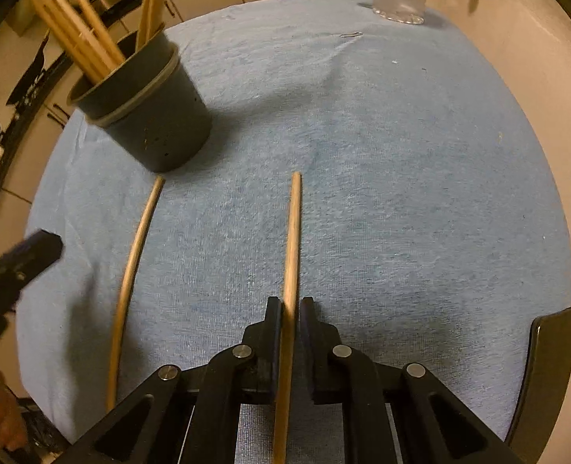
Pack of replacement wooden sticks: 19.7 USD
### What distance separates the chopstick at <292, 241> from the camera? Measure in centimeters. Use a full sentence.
The depth at the chopstick at <292, 241> is 13.7 centimeters.

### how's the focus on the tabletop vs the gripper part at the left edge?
Tabletop fairly sharp, left gripper part blurry

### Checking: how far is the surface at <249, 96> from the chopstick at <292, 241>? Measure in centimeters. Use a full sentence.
Going straight from the surface at <249, 96> to the chopstick at <292, 241> covers 13.7 centimeters.

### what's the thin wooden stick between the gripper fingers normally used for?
It looks like a chopstick, normally used in a pair to pick up food.

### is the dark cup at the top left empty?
No, it has several wooden sticks standing in it.

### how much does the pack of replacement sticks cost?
The pack costs 19.7 USD.

